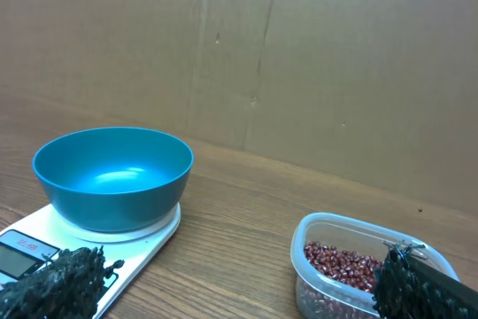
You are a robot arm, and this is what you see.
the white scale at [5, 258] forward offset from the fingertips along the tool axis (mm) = 138
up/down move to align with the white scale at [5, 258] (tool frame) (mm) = down 133
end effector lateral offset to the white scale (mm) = left 234
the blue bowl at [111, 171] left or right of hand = left
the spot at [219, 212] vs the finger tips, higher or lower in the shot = higher
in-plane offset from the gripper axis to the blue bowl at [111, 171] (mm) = left 185, then down 110
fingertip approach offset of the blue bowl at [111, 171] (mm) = 279
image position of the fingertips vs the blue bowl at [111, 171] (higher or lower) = lower
